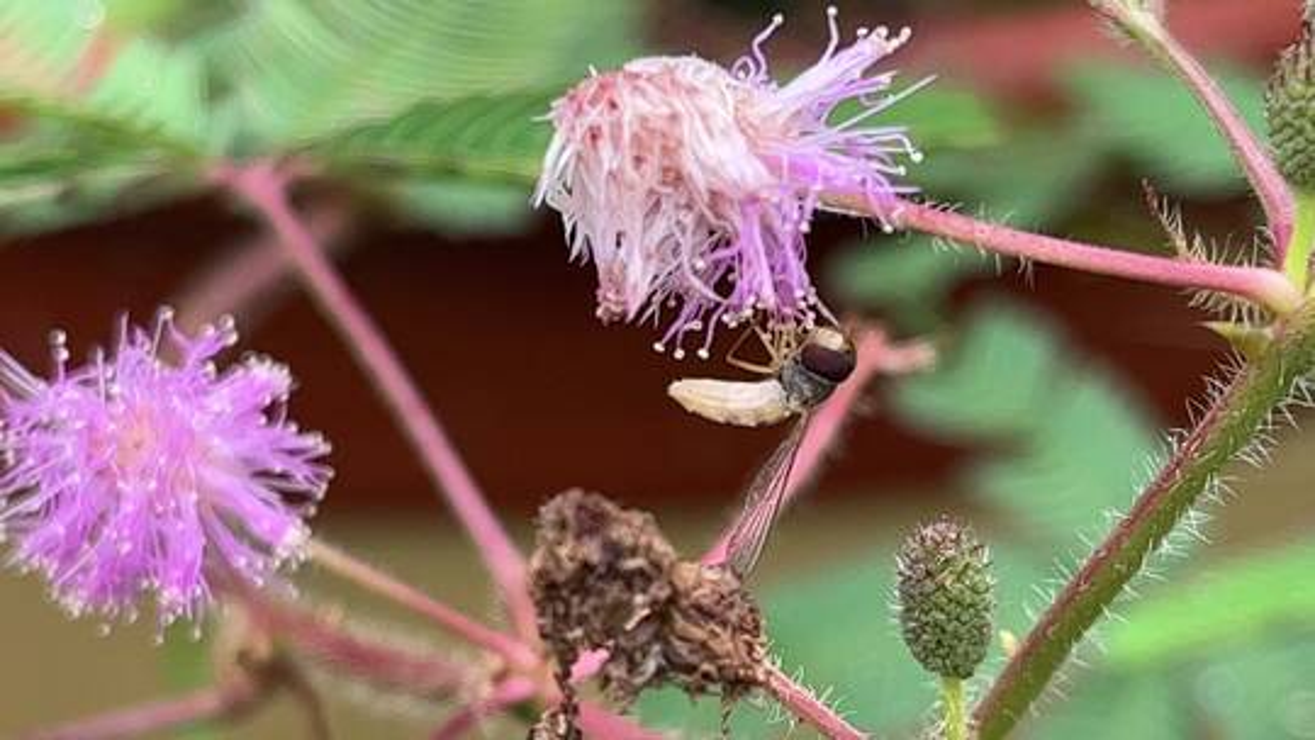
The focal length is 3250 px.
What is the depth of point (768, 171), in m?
0.114
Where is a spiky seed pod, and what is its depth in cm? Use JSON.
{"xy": [946, 597], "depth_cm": 11.1}
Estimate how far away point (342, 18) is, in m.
0.170
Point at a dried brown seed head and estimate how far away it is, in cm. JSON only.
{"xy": [641, 604], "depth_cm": 10.6}
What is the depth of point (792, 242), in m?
0.113
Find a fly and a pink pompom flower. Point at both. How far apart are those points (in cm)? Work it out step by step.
Fly: at (763, 407), depth ≈ 11.5 cm
Pink pompom flower: at (717, 178), depth ≈ 11.3 cm
Gap in the image plane ≈ 0.8 cm
Depth gap = 11.5 - 11.3 = 0.2 cm
Total distance = √(gap in the image plane² + depth gap²) = √(0.8² + 0.2²) = 0.8 cm
